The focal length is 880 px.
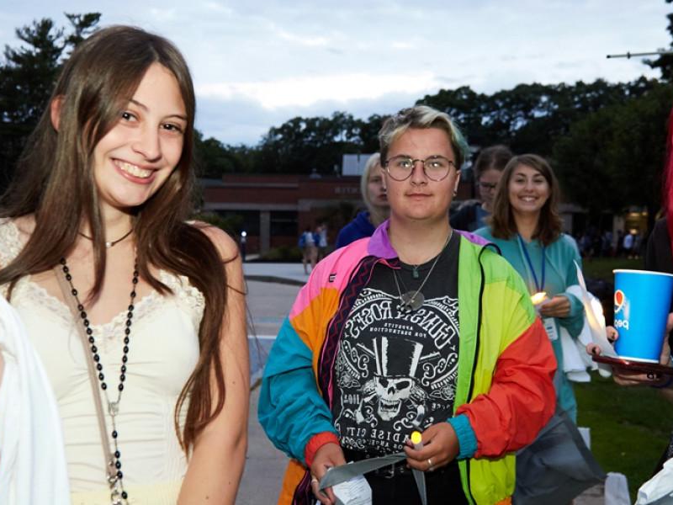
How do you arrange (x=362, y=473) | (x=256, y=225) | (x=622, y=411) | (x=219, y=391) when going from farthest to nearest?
(x=256, y=225) > (x=622, y=411) > (x=362, y=473) > (x=219, y=391)

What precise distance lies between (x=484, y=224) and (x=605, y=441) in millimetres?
2788

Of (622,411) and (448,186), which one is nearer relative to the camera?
(448,186)

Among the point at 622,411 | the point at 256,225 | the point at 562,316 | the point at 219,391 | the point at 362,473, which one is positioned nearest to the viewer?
the point at 219,391

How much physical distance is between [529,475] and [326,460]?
1.05m

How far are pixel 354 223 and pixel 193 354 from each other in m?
3.42

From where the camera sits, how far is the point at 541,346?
329 cm

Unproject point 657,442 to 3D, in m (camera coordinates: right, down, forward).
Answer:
(2.88, 1.71, 7.71)

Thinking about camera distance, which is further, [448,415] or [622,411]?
[622,411]

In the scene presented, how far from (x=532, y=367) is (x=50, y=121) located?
1.86m

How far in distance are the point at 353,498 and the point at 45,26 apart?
7222cm

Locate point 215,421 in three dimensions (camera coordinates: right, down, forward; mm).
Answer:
(-318, 447, 2346)

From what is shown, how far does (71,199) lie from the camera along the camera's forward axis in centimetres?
240

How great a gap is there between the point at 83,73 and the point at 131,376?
2.60 feet

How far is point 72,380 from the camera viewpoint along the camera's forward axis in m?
2.28

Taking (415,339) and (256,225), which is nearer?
(415,339)

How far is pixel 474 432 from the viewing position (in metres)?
2.99

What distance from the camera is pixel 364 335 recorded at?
325 centimetres

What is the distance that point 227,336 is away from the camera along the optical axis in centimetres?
243

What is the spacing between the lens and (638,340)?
217 cm

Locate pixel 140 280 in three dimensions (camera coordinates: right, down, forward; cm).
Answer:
(-54, 8, 247)

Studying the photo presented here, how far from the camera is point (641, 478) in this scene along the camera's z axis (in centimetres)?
634

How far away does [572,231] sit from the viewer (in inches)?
2999
